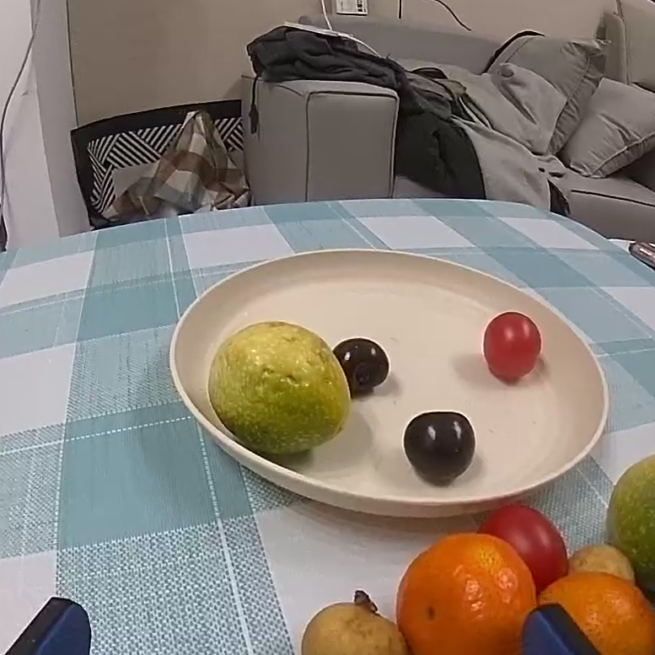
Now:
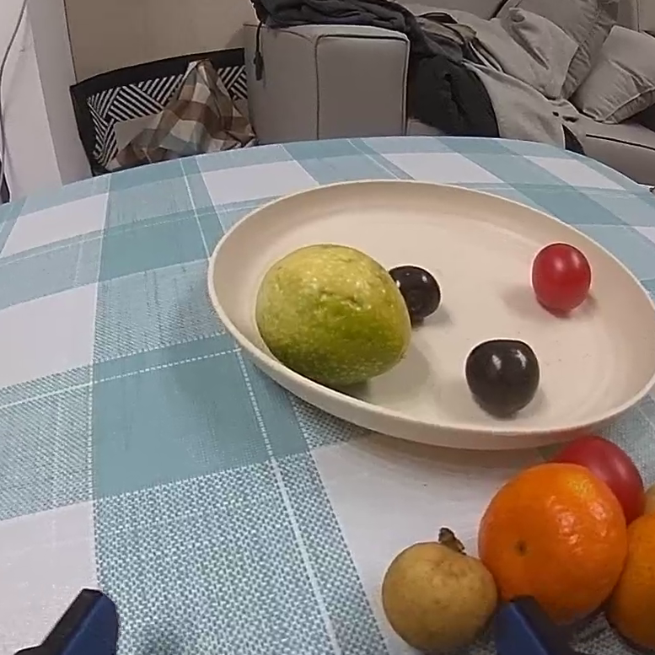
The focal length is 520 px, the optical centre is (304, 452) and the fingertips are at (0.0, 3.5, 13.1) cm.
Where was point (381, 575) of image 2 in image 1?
[302, 631]
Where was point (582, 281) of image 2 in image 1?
[532, 349]
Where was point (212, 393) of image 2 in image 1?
[171, 456]
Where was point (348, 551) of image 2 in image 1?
[279, 607]
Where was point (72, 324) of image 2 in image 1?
[50, 380]
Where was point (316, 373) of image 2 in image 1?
[259, 443]
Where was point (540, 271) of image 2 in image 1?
[491, 340]
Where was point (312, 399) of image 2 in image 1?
[254, 467]
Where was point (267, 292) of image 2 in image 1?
[217, 366]
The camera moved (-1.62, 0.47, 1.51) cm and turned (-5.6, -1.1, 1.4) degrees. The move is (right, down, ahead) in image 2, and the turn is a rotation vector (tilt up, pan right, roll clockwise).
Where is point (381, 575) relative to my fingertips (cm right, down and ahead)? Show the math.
Match in image 1: (302, 631)
Lens distortion: small
Corrected for the turn = (302, 631) rotated by (5.6, 1.1, -1.4) degrees = (316, 576)
Disparity in x = 316 - 381 = -65 px
Pixels from centre = 316 - 304 = 12 px
Depth = (focal length × move right - pixels from centre × move ahead) / disparity = (520 × (-1.62) - 12 × 1.51) / (-65) = (-842.4 - 18.12) / (-65) = -860.52 / (-65) = 13.2 cm
Right of the camera = (x - centre x) × depth / focal length = (381 - 304) × 13.2 / 520 = 2.0 cm
Down from the camera = (y - centre y) × depth / focal length = (575 - 452) × 13.2 / 520 = 3.1 cm
From the fingertips = (right, down, depth) - fingertips = (2.0, 3.1, 13.2) - (0.0, 3.5, 13.1) = (2.0, -0.4, 0.1) cm
Between the fingers? maybe
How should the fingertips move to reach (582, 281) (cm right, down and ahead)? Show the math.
Match in image 1: (532, 349)
Lens distortion: too large to triangulate
Estimated depth ≈ 20.2 cm
Right of the camera ≈ 12.6 cm
Down from the camera ≈ -7.8 cm
From the fingertips = (right, down, depth) - fingertips = (12.6, -7.8, 20.2) - (0.0, 3.5, 13.1) = (12.6, -11.3, 7.1) cm
Between the fingers? no
